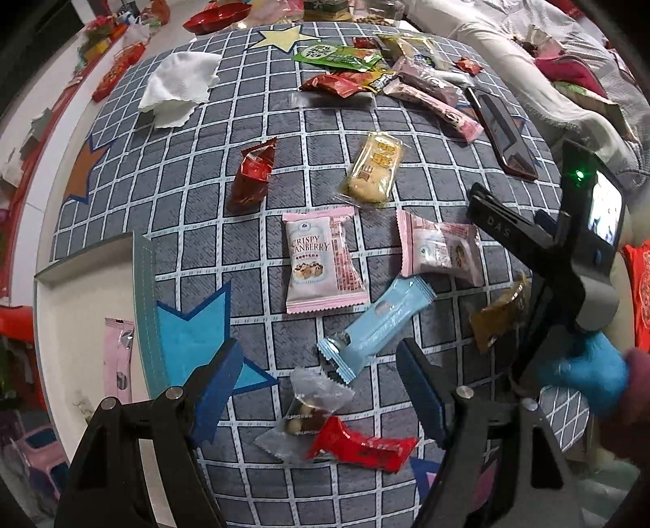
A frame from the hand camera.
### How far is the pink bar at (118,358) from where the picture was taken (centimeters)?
16.3 centimeters.

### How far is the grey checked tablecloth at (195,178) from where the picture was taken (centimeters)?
20.7 centimeters.

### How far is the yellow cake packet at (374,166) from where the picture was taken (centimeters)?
19.9 centimeters.

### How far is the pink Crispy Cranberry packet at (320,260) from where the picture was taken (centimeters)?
17.7 centimeters.

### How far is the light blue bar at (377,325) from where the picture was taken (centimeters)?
17.3 centimeters.

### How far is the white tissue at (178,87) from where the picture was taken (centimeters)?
19.3 centimeters.

